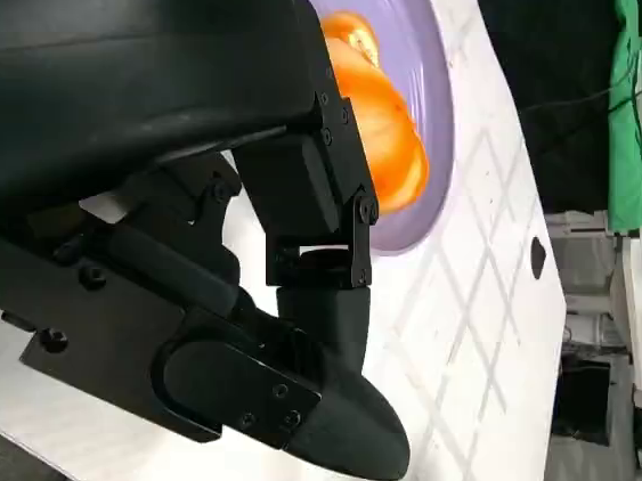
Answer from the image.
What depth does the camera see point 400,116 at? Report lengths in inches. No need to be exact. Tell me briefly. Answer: I'd say 8 inches.
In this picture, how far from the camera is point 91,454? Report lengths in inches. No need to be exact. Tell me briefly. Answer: I'd say 6 inches.
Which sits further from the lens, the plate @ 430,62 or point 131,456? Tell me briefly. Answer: The plate @ 430,62, it's more distant.
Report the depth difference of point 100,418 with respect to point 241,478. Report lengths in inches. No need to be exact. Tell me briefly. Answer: -2 inches.
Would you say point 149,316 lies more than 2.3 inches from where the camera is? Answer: yes
